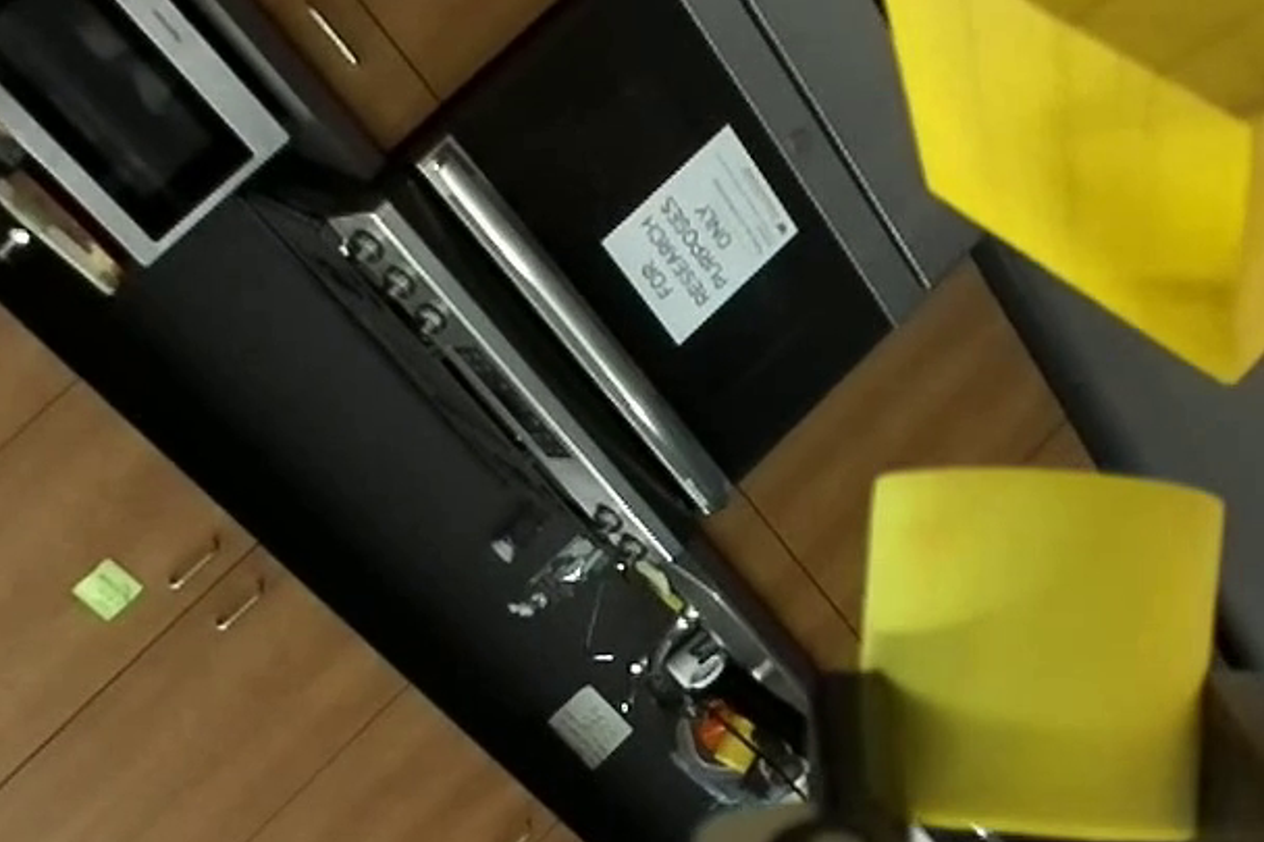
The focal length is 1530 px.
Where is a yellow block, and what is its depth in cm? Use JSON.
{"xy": [1042, 633], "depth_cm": 15.4}
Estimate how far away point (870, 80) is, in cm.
265.3
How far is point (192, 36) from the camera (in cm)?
221.0
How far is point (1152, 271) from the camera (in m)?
0.17
